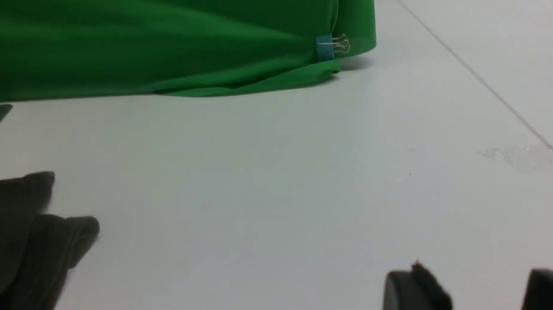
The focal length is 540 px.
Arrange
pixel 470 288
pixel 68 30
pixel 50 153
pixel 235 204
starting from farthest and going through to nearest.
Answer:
1. pixel 68 30
2. pixel 50 153
3. pixel 235 204
4. pixel 470 288

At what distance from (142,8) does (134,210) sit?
28.5 centimetres

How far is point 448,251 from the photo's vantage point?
40.4cm

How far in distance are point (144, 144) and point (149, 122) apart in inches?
2.03

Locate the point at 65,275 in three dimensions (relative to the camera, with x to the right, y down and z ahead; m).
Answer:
(-0.154, 0.088, 0.394)

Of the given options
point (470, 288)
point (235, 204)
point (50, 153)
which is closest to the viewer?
point (470, 288)

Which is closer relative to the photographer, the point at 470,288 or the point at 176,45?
the point at 470,288

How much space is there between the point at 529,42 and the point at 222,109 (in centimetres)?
45.0

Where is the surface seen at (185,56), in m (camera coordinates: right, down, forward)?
(-0.111, -0.120, 0.665)

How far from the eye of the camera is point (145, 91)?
0.68 m

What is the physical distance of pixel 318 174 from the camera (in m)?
0.50

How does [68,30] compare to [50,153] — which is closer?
[50,153]

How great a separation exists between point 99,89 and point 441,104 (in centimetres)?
41.1

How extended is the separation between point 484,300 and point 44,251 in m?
0.31

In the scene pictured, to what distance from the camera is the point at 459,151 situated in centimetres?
52.6

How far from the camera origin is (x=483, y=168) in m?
0.50

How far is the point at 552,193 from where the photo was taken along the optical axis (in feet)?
1.52

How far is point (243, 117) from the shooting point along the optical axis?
23.92 inches

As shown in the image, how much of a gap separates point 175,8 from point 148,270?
1.177ft

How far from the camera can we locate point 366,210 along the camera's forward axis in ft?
1.48

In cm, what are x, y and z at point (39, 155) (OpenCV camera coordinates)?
(-24.0, 0.0, 55.2)

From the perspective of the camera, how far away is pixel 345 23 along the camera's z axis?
67.4cm

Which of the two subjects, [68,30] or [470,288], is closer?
[470,288]
